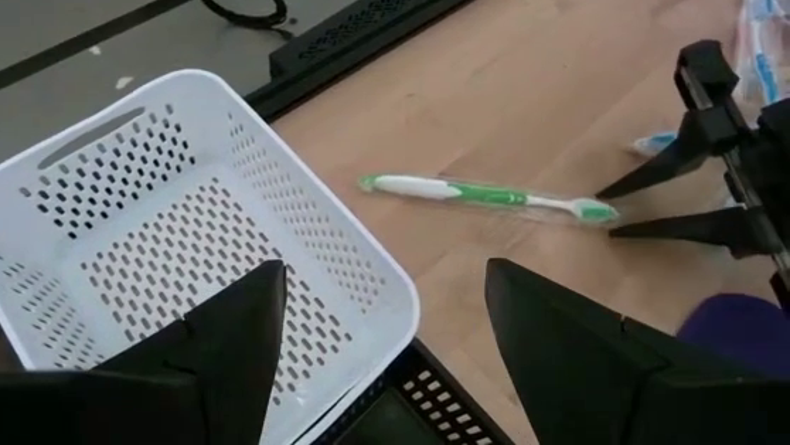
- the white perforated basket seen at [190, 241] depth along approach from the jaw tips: 17.3 centimetres
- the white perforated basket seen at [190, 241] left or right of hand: left
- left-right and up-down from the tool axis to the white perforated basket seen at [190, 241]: left: 10.9 centimetres / down: 7.5 centimetres
